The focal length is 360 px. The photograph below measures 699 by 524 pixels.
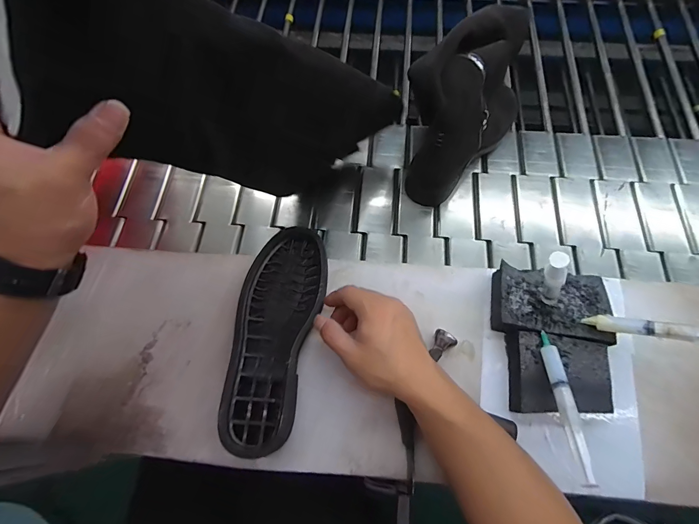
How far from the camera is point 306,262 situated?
0.481 metres

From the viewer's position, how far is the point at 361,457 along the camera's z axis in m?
0.400

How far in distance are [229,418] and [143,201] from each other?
400mm

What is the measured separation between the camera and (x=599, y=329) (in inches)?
16.00

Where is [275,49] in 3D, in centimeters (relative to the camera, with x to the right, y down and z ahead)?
(-6.5, -18.8, 31.8)

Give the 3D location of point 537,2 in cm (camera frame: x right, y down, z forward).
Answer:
(40.9, -56.5, 78.5)

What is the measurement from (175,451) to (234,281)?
0.675 feet

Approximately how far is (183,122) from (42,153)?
10.7 centimetres

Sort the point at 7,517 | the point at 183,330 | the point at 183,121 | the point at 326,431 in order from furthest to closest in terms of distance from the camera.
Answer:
the point at 7,517, the point at 183,330, the point at 326,431, the point at 183,121

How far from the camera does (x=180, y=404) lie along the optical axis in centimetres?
42.5

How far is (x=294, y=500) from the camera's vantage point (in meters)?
0.497

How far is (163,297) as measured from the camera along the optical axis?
1.533 feet

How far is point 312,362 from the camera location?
0.436m

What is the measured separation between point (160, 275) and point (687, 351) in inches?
25.90

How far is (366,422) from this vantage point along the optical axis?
41.2cm

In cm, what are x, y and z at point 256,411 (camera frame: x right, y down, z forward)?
(-10.3, 16.6, 39.9)

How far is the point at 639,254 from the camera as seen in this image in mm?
540

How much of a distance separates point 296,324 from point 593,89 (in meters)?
1.001

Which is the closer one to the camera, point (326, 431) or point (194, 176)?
point (326, 431)

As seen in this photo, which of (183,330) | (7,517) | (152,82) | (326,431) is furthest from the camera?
(7,517)

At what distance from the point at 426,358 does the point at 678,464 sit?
0.320 metres

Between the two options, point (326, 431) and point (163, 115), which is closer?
point (163, 115)

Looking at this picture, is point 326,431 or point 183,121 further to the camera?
point 326,431
